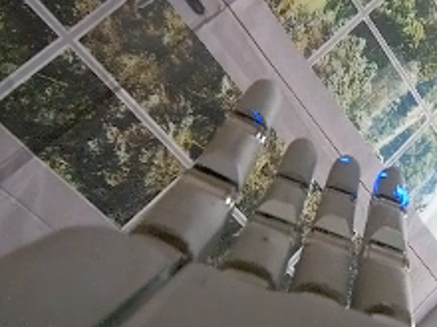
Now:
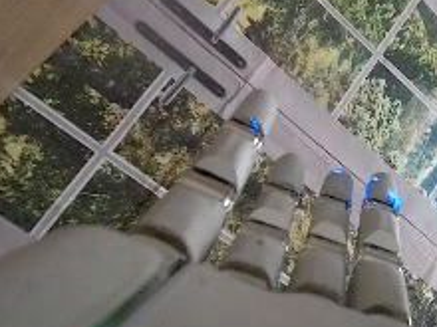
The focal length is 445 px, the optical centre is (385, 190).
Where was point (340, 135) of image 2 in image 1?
[311, 83]
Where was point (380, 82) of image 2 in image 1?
[360, 41]
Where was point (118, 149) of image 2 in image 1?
[83, 40]
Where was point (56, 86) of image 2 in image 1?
out of view
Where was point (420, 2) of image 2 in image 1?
out of view
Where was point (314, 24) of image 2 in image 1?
out of view
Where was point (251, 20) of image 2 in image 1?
out of view
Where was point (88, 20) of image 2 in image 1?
out of view
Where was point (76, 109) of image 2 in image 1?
out of view
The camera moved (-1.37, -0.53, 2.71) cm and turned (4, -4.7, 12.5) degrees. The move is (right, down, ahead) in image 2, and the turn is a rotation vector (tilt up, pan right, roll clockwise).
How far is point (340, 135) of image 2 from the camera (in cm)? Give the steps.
Same point in image 1: (311, 83)
Lens distortion: small, but non-square pixels can throw off triangulation
Depth ≈ 66.3 cm
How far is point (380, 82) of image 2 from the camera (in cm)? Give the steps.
Same point in image 1: (360, 41)
Lens distortion: small, but non-square pixels can throw off triangulation
Depth ≈ 68.7 cm
